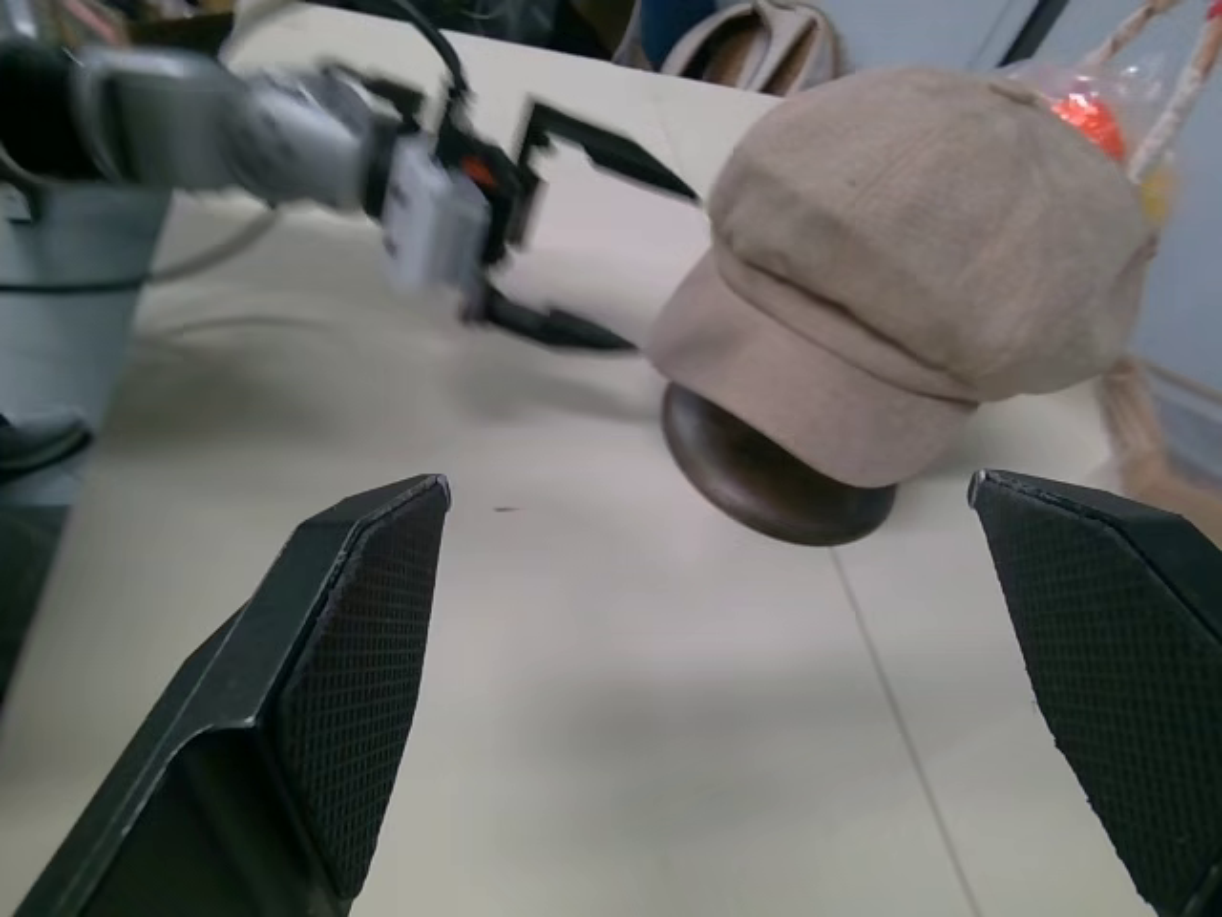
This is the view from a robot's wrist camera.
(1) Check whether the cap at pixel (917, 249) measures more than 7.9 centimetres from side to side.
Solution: yes
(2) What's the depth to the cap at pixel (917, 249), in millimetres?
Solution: approximately 301 millimetres
